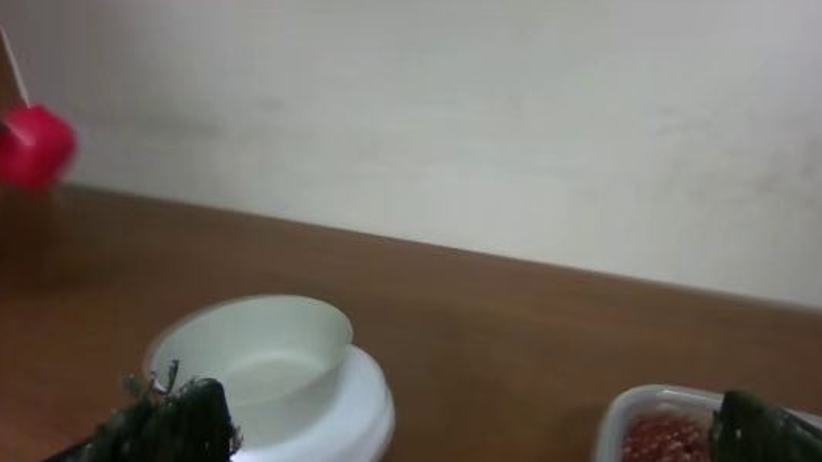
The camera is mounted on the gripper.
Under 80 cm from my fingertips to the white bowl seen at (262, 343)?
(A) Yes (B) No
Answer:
(A) Yes
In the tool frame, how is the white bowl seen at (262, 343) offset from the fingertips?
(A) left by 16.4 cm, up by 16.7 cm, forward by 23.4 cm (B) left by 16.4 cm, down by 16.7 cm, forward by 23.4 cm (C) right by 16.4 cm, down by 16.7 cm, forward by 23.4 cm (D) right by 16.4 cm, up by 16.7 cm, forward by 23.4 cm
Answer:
(B) left by 16.4 cm, down by 16.7 cm, forward by 23.4 cm
